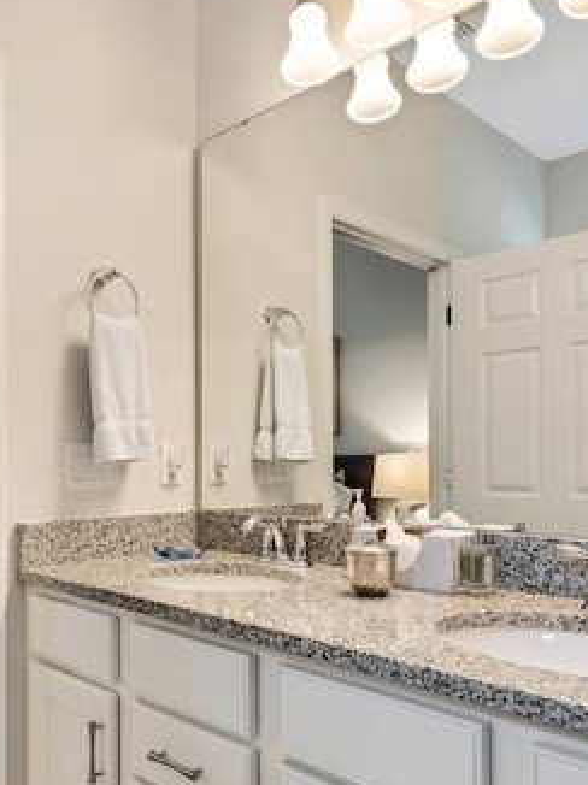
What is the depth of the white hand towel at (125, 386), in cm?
177.8
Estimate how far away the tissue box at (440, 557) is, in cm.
141.7
